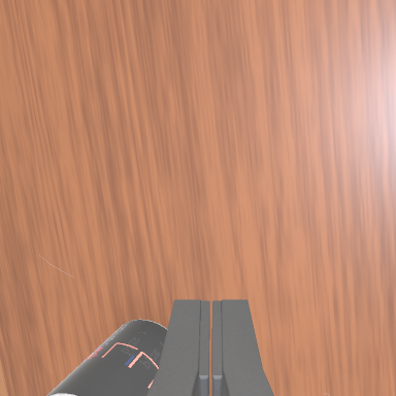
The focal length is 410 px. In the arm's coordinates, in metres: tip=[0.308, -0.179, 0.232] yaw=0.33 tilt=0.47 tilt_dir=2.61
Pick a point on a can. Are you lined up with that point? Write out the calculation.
Can: at (119, 363)
Going straight down, the gripper lands at: (299, 187)
Offset right in the picture ~ -0.116 m
Offset up in the picture ~ -0.126 m
Picture right, in the arm's axes = (cos(yaw), sin(yaw)) = (cos(0.33), sin(0.33)) = (0.946, 0.324)
Picture up, in the arm's axes = (-sin(yaw), cos(yaw)) = (-0.324, 0.946)
Move = offset right * picture right + offset up * picture up = -0.116 * (0.946, 0.324) + (-0.126) * (-0.324, 0.946) = (-0.069, -0.157) m
Target = tip + move = (0.308, -0.179) + (-0.069, -0.157) = (0.239, -0.336) m
Distance to move = sqrt((-0.069)**2 + (-0.157)**2) = 0.171 m
Lined up (within 0.02 m)? 0.171 >= 0.02, so no
